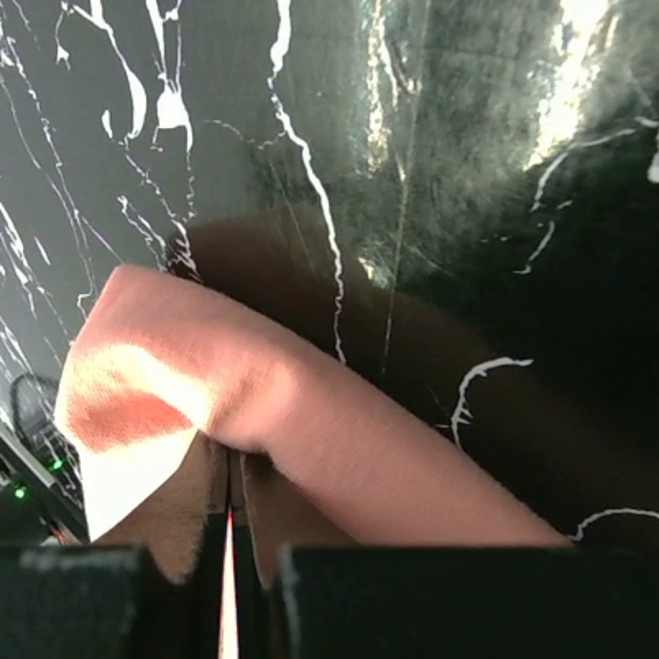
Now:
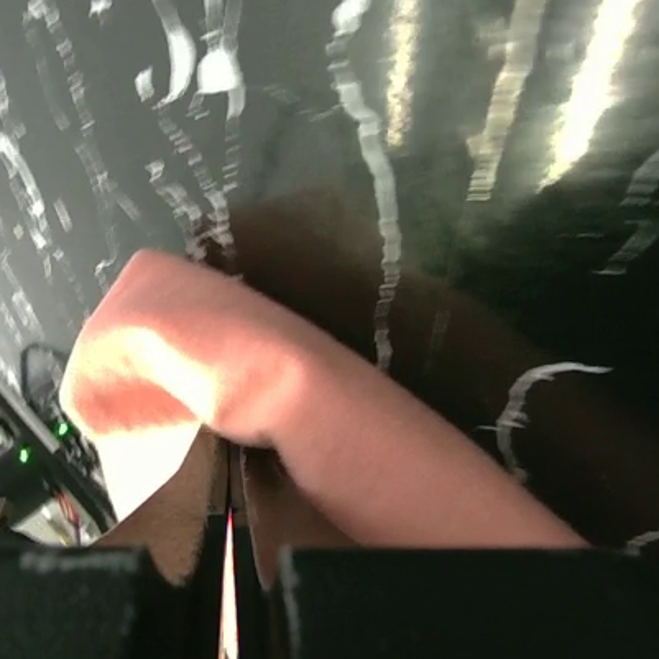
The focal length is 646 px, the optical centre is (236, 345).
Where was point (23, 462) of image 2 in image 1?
[19, 499]
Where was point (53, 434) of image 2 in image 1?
[47, 470]
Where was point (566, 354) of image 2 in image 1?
[499, 350]
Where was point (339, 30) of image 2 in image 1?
[277, 65]
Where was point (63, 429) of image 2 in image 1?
[57, 464]
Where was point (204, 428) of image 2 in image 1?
moved
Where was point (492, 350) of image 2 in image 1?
[437, 352]
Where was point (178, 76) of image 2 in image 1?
[138, 114]
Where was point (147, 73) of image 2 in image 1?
[110, 112]
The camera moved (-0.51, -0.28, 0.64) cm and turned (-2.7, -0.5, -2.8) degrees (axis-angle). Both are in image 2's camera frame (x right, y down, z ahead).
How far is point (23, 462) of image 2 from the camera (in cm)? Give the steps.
Match in image 1: (19, 499)
Lens distortion: small
Without the rotation = (19, 499) rotated by (2.7, 0.5, 2.8) degrees = (21, 456)
Disparity in y = 456 - 462 = -6 px, too small to triangulate
Depth ≈ 55.4 cm
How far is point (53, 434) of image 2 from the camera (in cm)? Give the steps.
Match in image 1: (47, 470)
Lens distortion: small
Without the rotation = (47, 470) rotated by (2.7, 0.5, 2.8) degrees = (49, 429)
Disparity in y = 429 - 434 = -5 px, too small to triangulate
Depth ≈ 49.0 cm
